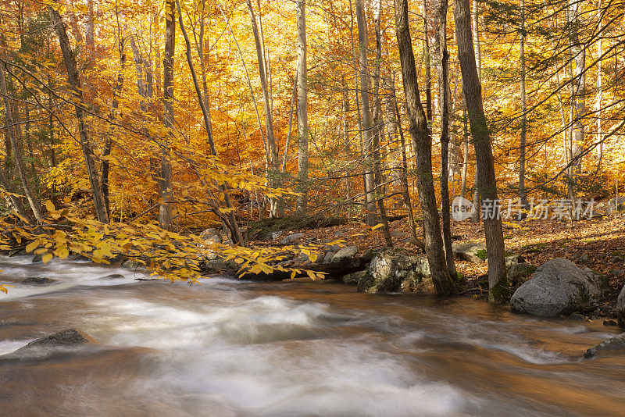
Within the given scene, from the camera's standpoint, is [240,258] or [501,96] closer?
[240,258]

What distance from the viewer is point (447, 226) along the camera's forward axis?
23.7ft

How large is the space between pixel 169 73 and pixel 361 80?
503 centimetres

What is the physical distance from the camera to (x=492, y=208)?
6.95 metres

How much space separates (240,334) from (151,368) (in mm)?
1774

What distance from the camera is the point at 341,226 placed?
13.6m

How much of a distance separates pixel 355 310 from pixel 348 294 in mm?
1246

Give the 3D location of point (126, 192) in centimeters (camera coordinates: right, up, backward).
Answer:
(-581, 50, -1289)

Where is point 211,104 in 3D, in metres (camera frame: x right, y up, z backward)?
(-4.51, 4.65, -18.33)

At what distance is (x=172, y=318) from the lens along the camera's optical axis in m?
6.62

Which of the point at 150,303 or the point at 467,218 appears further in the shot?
the point at 467,218

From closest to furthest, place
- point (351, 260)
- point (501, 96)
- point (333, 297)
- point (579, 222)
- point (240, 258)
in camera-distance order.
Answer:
point (240, 258), point (333, 297), point (351, 260), point (579, 222), point (501, 96)

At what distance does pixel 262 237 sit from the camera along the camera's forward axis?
13.4 meters

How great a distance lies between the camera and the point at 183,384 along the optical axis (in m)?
4.03

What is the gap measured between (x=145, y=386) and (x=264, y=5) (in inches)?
714

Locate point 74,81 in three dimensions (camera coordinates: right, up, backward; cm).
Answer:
(-476, 254, -823)

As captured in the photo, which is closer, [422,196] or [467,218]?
[422,196]

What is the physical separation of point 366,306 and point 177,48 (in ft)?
55.2

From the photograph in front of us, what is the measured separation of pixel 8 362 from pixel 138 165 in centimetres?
336

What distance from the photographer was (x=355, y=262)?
972 centimetres

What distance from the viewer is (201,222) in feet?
55.8

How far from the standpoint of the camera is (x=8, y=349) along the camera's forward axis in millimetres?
4828

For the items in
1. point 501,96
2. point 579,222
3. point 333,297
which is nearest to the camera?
point 333,297
